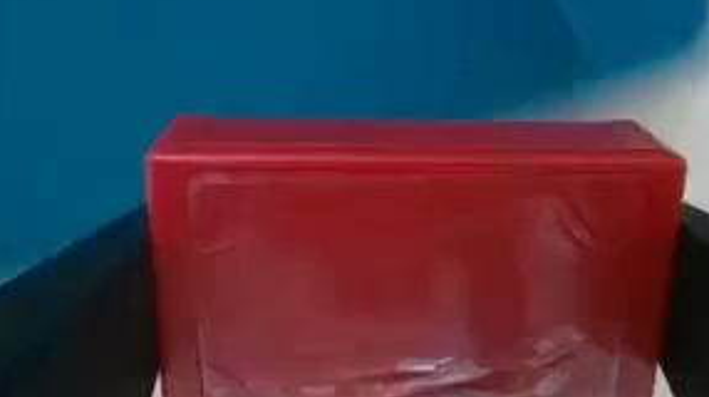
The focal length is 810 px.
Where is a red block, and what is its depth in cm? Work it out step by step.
Location: (410, 264)
Opposite edges: (156, 262), (671, 268)
Size in pixels = √((671 − 156)² + (268 − 262)²) = 515 px
True size ≈ 6.0 cm
Depth = focal length × true size ÷ size in pixels = 810 × 6.0 ÷ 515 = 9.4 cm
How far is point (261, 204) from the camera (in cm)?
9.0
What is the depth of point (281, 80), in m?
0.276
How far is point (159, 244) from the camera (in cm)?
9.3
